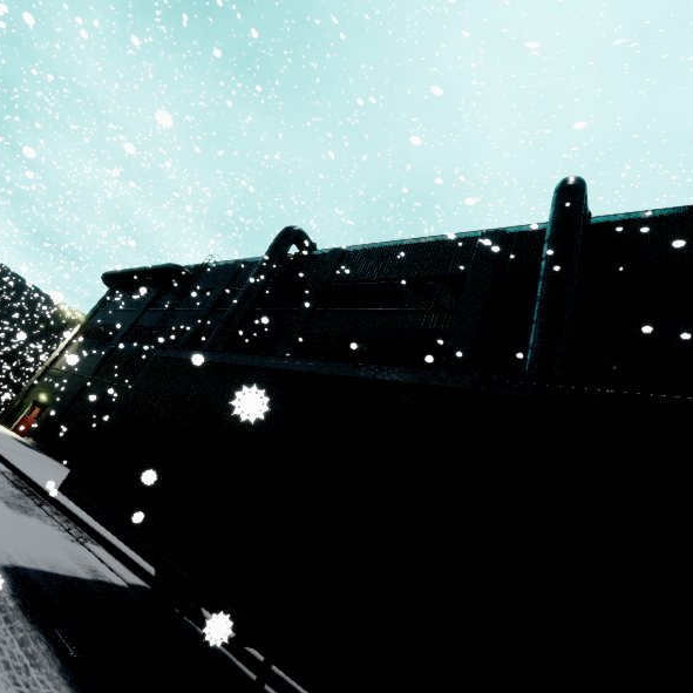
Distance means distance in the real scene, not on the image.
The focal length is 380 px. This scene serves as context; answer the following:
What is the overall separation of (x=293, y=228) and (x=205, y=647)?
1875 cm

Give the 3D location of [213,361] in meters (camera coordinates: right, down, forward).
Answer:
(-2.15, 0.22, 6.08)

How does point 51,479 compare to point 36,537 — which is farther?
point 51,479

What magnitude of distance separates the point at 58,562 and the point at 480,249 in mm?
15729

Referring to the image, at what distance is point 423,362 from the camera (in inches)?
532

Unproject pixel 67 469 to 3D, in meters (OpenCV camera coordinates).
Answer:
(-13.94, 6.09, 18.74)

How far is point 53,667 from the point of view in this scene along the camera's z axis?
392 cm

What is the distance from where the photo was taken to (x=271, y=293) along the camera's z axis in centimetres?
2106

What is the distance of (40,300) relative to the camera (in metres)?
49.2

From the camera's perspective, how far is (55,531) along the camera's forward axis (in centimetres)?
864

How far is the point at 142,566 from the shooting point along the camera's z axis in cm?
795

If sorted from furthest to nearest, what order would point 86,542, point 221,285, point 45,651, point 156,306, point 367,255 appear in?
point 156,306 > point 221,285 > point 367,255 > point 86,542 > point 45,651

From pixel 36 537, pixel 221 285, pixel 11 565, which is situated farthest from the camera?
pixel 221 285

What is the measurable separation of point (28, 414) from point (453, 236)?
3137 centimetres

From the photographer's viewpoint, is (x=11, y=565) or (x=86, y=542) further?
(x=86, y=542)

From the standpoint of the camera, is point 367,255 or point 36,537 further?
point 367,255

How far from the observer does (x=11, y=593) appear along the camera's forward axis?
4.99 m

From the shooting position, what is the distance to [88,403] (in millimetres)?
22964

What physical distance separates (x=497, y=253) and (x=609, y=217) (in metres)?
3.76

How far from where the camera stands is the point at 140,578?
7.80m

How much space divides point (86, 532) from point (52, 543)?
1739 millimetres

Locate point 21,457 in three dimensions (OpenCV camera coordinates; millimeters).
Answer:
(-13477, 4566, 15514)

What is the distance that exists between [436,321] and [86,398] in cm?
2231
